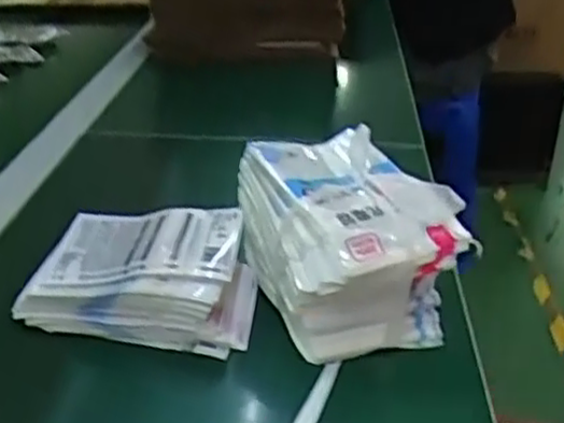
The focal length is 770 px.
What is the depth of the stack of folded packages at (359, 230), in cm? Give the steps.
Endpoints: (244, 247), (480, 247)
Physical size: about 17.5 cm
Size in pixels = 480 - 244 = 236 px
Depth = focal length * physical size / size in pixels = 770 * 17.5 / 236 = 57.1 cm
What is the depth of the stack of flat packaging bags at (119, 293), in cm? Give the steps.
Endpoints: (20, 292), (251, 330)
Physical size: about 18.1 cm
Size in pixels = sqrt((251 - 20)^2 + (330 - 292)^2) = 234 px
Depth = focal length * physical size / size in pixels = 770 * 18.1 / 234 = 59.6 cm
